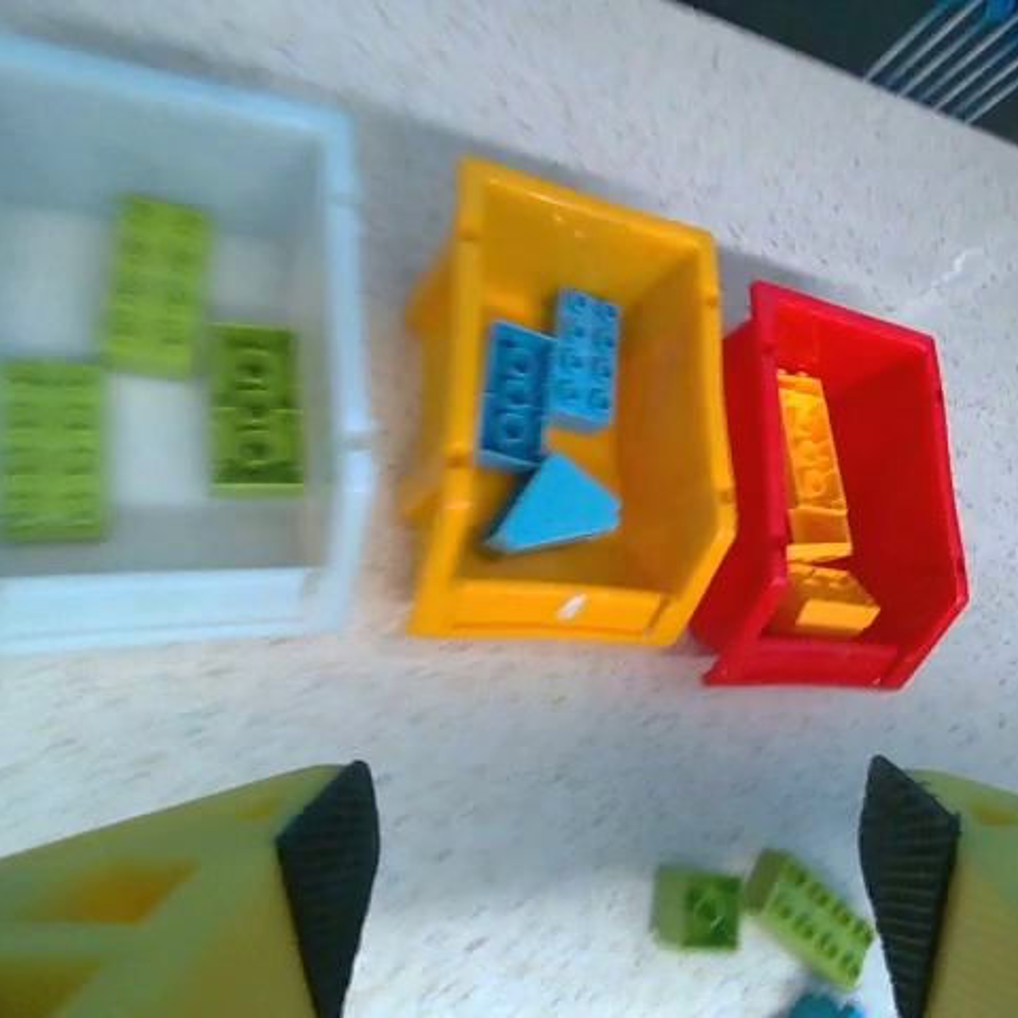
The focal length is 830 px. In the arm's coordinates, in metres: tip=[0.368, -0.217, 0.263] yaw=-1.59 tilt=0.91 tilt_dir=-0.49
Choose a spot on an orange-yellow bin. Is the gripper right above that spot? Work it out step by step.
Orange-yellow bin: at (444, 425)
Spot straight below the gripper: (273, 779)
Offset right in the picture ≈ 0.032 m
Offset up in the picture ≈ 0.120 m
Picture right, in the arm's axes = (cos(yaw), sin(yaw)) = (cos(-1.59), sin(-1.59)) = (-0.019, -1.000)
Picture up, in the arm's axes = (-sin(yaw), cos(yaw)) = (1.000, -0.019)
Move = offset right × picture right + offset up × picture up = 0.032 × (-0.019, -1.000) + 0.120 × (1.000, -0.019) = (0.119, -0.034) m
Target = tip + move = (0.368, -0.217) + (0.119, -0.034) = (0.487, -0.251) m
Length of the move = √(0.119² + (-0.034)²) = 0.124 m
Lined up (within 0.02 m)? 0.124 ≥ 0.02, so no
